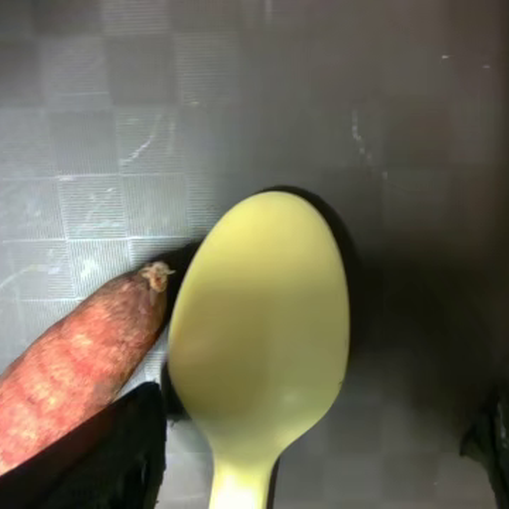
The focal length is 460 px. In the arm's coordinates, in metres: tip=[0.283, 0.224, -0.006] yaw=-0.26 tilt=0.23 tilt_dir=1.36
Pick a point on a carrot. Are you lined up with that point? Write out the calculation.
Carrot: pixel (62, 381)
Going straight down, the gripper lands at: (314, 420)
Error right in the image ~ -0.044 m
Error up in the image ~ 0.014 m
Image right, in the arm's axes = (cos(yaw), sin(yaw)) = (cos(-0.26), sin(-0.26)) = (0.966, -0.257)
Image up, in the arm's axes = (-sin(yaw), cos(yaw)) = (0.257, 0.966)
Move = error right * image right + error up * image up = -0.044 * (0.966, -0.257) + 0.014 * (0.257, 0.966) = (-0.039, 0.025) m
Target = tip + move = (0.283, 0.224) + (-0.039, 0.025) = (0.244, 0.249) m
Length of the move = sqrt((-0.039)**2 + 0.025**2) = 0.046 m
Lined up (within 0.02 m)? 0.046 >= 0.02, so no
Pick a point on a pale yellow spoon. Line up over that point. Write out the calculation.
Pale yellow spoon: pixel (258, 327)
Going straight down, the gripper lands at: (314, 420)
Error right in the image ~ -0.009 m
Error up in the image ~ 0.023 m
Image right, in the arm's axes = (cos(yaw), sin(yaw)) = (cos(-0.26), sin(-0.26)) = (0.966, -0.257)
Image up, in the arm's axes = (-sin(yaw), cos(yaw)) = (0.257, 0.966)
Move = error right * image right + error up * image up = -0.009 * (0.966, -0.257) + 0.023 * (0.257, 0.966) = (-0.003, 0.025) m
Target = tip + move = (0.283, 0.224) + (-0.003, 0.025) = (0.280, 0.249) m
Length of the move = sqrt((-0.003)**2 + 0.025**2) = 0.025 m
Lined up already (within 0.02 m)? 0.025 >= 0.02, so no
